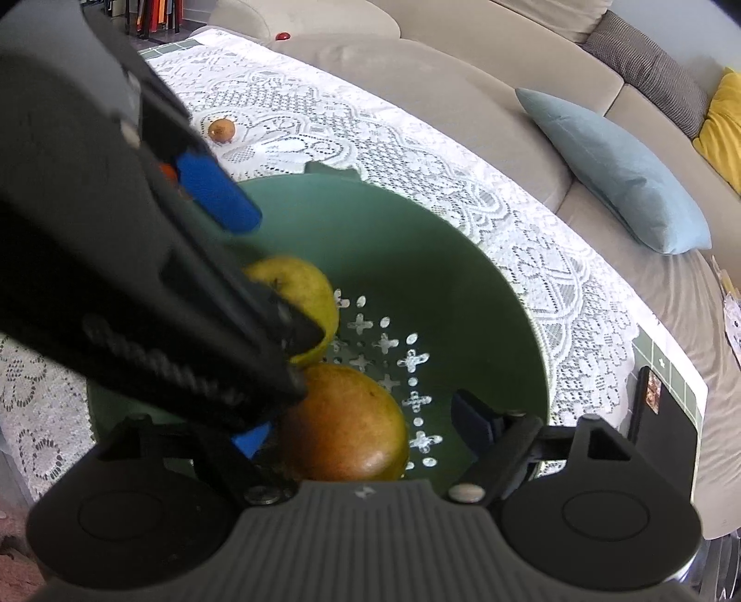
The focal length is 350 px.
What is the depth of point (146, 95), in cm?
7.9
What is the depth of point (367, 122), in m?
0.404
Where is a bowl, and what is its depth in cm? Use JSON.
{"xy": [430, 318], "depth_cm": 20.8}
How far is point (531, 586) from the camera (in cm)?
3.2
